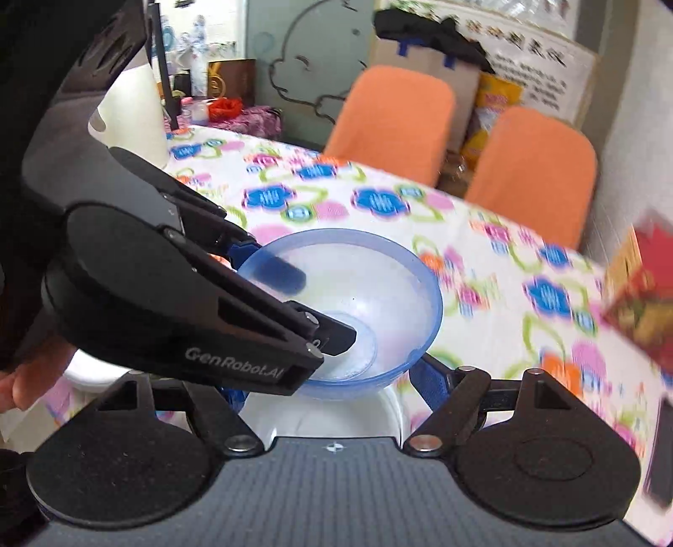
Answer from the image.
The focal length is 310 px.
(1) Judge whether pixel [429, 204] lies more than 1000 mm away from the camera. Format: JSON
Solution: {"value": false}
(2) Estimate the real-world distance between pixel [429, 204] and pixel [526, 152]. Answer in mm. Format: JSON
Solution: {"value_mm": 526}
(3) What distance is there between pixel [561, 165] and pixel [356, 15]? Answer in mm. Format: JSON
Solution: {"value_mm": 1122}
(4) the depth at pixel [356, 15]? Answer in mm. Format: JSON
Solution: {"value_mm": 1090}
